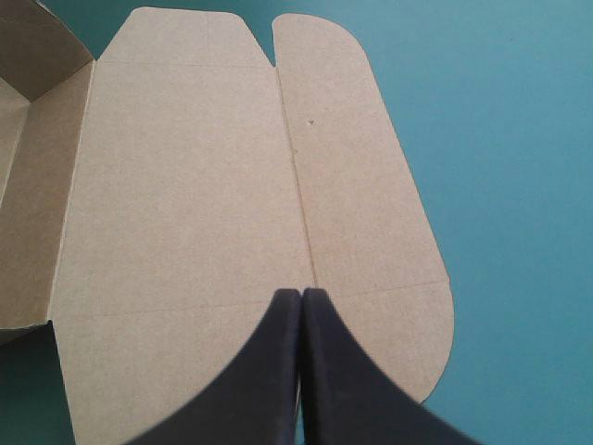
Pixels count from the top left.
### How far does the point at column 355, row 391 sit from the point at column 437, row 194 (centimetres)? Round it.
roughly 33 centimetres

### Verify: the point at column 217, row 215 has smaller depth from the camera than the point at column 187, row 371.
no

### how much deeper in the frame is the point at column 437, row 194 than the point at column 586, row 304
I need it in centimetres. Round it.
roughly 6 centimetres

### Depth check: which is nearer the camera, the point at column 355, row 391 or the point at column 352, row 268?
the point at column 355, row 391

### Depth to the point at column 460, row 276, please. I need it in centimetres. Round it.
roughly 34 centimetres

